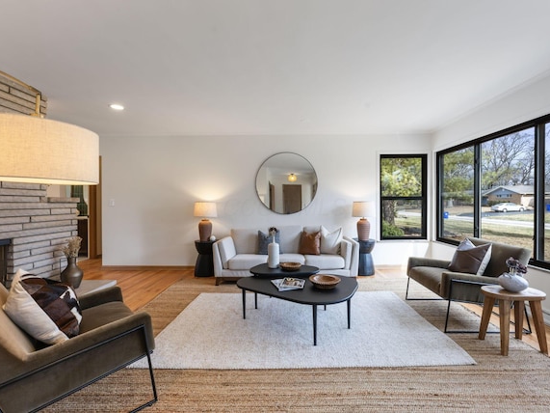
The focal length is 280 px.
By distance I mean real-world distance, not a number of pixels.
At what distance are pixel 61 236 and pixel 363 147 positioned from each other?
15.1 feet

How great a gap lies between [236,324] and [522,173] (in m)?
3.56

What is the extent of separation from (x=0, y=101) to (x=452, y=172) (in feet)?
18.9

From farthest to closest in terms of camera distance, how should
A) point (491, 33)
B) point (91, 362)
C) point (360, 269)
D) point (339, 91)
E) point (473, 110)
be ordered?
point (360, 269)
point (473, 110)
point (339, 91)
point (491, 33)
point (91, 362)

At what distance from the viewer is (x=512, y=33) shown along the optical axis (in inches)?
78.3

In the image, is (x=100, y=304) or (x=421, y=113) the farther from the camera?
(x=421, y=113)

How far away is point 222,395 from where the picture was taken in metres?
1.75

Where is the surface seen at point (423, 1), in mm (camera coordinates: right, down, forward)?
(928, -1280, 1696)

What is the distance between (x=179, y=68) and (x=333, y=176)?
10.1 ft

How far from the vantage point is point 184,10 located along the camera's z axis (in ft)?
5.96

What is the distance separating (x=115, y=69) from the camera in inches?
102

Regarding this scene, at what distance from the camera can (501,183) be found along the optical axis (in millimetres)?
3386

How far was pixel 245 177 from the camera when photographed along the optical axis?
4.89 m

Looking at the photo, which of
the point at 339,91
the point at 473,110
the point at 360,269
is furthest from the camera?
the point at 360,269

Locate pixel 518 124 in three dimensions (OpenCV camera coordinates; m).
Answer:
(2.75, -0.92, 3.03)

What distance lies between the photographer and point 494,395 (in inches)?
65.7

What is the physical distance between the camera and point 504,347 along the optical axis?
2091mm

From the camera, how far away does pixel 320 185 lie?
488 cm

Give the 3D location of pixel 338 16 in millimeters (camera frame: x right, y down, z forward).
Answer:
(431, -1278, 1851)

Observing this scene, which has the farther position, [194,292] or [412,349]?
[194,292]

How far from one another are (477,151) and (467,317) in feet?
7.70

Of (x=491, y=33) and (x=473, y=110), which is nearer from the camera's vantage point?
(x=491, y=33)

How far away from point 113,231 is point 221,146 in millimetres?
2413
